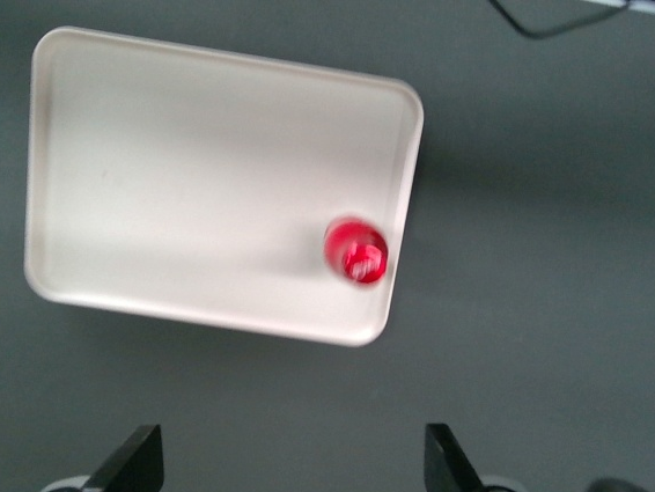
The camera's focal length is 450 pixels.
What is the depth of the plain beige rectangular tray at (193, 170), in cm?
44.4
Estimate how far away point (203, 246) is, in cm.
45.0
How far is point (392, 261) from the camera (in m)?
0.454
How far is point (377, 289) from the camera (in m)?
0.461
